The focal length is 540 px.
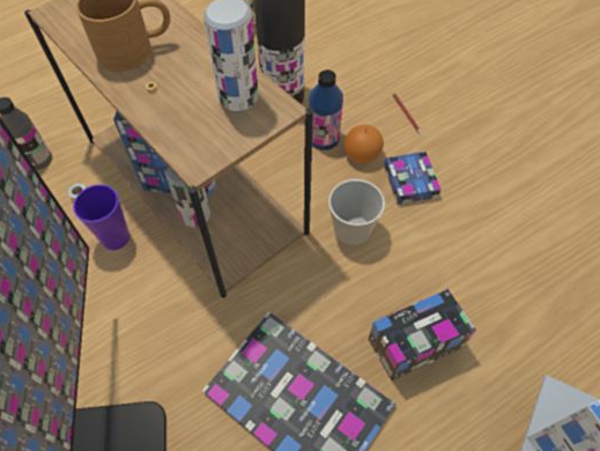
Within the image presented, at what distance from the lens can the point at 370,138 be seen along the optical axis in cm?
98.3

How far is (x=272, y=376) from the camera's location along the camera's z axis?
812 millimetres

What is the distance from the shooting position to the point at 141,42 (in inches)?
28.47

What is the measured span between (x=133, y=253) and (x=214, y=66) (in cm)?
42.1

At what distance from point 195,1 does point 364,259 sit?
0.778 m

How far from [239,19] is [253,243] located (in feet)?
1.407

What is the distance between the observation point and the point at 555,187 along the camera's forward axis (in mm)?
1002

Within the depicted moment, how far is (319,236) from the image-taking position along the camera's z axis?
0.951 m

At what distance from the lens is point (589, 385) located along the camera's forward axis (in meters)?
0.821

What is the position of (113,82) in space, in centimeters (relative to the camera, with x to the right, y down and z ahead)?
(-25.4, -19.5, 72.6)

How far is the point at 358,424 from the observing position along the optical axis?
30.59 inches

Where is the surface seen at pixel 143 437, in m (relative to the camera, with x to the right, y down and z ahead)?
(-0.225, 0.306, 0.764)

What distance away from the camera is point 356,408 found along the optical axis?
2.587 feet

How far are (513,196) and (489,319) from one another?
0.808ft
